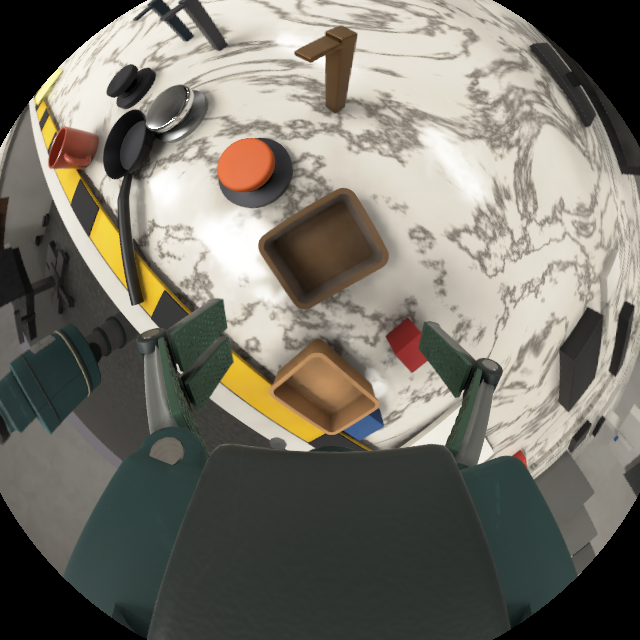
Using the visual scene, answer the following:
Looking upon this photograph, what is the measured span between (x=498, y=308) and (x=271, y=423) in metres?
0.419

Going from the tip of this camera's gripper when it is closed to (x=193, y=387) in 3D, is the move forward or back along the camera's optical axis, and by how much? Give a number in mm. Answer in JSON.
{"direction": "back", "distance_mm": 55}

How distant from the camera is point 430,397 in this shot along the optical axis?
327 millimetres

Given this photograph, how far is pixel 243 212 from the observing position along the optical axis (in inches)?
8.96

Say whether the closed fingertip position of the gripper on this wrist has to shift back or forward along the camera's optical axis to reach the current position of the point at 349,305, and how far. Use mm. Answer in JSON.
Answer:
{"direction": "forward", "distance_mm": 94}

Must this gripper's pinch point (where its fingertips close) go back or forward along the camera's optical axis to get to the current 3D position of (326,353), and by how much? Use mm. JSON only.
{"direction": "forward", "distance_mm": 85}

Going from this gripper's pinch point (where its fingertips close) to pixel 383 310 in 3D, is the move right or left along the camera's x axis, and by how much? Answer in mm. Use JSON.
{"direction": "right", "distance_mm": 77}

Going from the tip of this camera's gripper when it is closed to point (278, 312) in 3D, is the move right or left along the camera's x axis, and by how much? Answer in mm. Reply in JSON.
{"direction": "left", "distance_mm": 57}

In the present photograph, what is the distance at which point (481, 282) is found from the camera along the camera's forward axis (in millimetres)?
251

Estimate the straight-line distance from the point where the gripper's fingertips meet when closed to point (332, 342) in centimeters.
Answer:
11.6

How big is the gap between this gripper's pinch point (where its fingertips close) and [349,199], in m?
0.129

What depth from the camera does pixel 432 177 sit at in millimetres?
204

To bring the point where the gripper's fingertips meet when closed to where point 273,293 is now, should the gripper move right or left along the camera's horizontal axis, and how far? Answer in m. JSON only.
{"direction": "left", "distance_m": 0.062}

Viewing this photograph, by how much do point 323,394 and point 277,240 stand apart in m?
0.227

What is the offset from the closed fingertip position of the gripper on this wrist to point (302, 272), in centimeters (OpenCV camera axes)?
(-2.5, -6.7, 7.7)

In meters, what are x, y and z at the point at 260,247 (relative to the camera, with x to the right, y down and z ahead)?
(-0.057, -0.069, 0.197)

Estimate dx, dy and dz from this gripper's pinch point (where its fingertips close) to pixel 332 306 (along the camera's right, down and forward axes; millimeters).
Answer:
(11, -29, 95)

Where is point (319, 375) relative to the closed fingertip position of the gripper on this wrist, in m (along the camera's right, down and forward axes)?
(-0.005, 0.067, 0.131)

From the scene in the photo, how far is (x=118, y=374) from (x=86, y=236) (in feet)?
6.130

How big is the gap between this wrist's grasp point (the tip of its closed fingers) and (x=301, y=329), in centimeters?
11.1
